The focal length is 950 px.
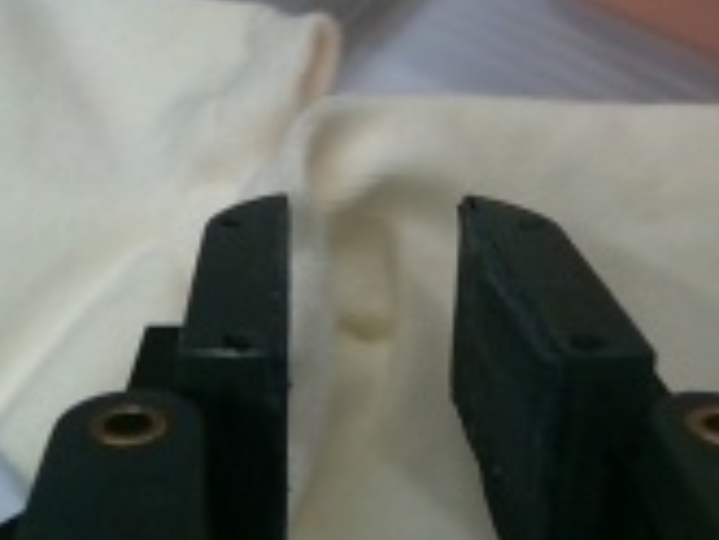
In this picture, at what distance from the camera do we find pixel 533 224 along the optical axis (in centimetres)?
9.2

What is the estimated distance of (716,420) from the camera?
0.072m

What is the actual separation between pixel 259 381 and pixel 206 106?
0.089m

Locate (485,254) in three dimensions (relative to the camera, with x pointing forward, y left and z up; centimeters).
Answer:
(8.7, -1.1, 0.1)

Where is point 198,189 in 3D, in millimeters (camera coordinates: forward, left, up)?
(142, 25, 12)

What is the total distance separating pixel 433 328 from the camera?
10.8 cm

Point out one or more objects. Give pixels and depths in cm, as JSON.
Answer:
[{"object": "cream sock", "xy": [32, 176], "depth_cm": 14.6}]

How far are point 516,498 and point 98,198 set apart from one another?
0.091 meters

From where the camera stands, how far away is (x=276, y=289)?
0.080 m

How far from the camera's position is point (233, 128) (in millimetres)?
142

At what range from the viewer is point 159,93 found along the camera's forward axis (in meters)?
0.157

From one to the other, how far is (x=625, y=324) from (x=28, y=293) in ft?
0.311

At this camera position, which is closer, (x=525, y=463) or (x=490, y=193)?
(x=525, y=463)

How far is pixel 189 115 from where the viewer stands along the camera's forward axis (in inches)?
6.00

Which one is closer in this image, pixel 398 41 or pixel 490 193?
pixel 490 193

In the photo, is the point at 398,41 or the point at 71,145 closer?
the point at 71,145

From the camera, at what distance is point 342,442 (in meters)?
0.105

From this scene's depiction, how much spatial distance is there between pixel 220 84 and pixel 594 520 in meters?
0.104
